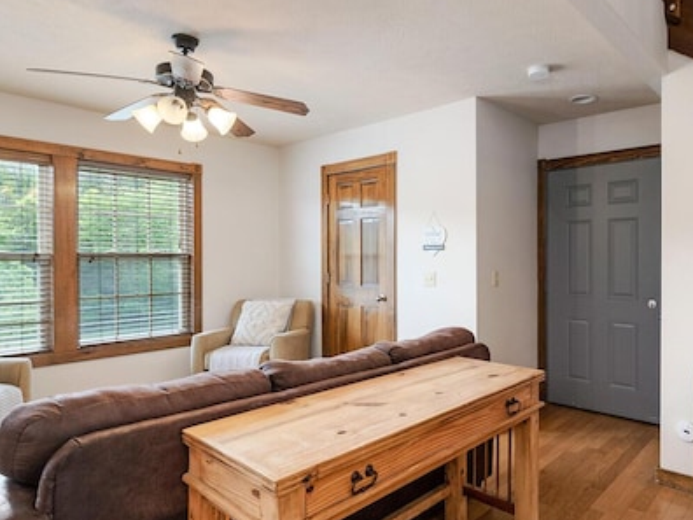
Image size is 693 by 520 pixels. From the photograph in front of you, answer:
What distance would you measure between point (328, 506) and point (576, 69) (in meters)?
2.73

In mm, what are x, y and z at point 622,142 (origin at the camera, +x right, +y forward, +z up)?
(2153, 3479, 916)

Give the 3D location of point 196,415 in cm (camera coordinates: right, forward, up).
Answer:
(-44, 156, -48)

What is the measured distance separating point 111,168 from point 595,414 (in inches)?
176

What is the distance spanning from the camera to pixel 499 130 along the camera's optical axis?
359 centimetres

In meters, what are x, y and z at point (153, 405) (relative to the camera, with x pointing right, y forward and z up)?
(-0.56, 1.54, -0.43)

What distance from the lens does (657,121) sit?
3.31 meters

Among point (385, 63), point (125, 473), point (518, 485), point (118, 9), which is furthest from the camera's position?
point (385, 63)

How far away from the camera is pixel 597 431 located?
3.32m

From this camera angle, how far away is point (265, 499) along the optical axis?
1212 mm

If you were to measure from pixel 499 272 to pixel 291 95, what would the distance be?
2002 mm

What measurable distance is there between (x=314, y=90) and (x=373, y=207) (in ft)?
3.75

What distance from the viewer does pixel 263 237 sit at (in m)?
5.14

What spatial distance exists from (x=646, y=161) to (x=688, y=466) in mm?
2142

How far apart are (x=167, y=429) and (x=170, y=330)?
3.32 m

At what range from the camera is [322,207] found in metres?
4.66

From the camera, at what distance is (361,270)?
4.28 meters

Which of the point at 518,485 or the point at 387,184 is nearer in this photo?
the point at 518,485

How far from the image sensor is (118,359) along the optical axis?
4318 mm

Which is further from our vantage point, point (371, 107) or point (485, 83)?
point (371, 107)

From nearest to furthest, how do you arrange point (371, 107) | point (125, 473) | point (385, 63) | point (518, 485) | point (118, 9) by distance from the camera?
point (125, 473) < point (518, 485) < point (118, 9) < point (385, 63) < point (371, 107)

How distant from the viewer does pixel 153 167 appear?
14.7 feet
